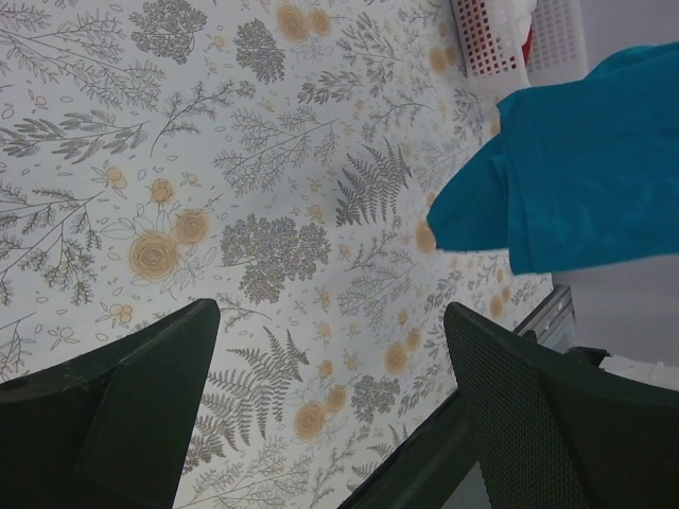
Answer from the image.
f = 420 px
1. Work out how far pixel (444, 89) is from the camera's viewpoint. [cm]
About 62 cm.
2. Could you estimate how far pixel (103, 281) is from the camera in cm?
It's about 32 cm away.
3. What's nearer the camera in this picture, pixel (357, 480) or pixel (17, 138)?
The nearer one is pixel (17, 138).
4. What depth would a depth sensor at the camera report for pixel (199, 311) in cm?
13 cm.
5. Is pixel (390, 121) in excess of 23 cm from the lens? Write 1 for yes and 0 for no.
1
